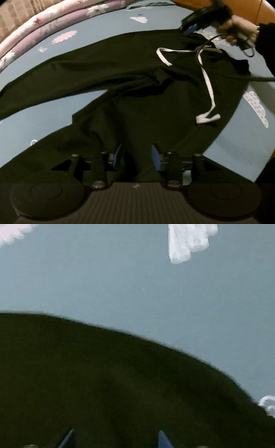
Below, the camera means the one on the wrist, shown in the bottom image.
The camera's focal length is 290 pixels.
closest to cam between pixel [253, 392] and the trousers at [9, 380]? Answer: pixel [253, 392]
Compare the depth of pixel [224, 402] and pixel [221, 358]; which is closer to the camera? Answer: pixel [224, 402]
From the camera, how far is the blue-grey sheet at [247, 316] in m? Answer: 0.266
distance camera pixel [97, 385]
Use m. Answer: 0.230
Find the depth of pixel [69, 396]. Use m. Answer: 0.229
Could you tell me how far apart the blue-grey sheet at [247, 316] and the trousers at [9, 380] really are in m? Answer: 0.230
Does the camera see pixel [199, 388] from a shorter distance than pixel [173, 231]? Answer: Yes
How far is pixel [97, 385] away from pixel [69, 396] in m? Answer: 0.025
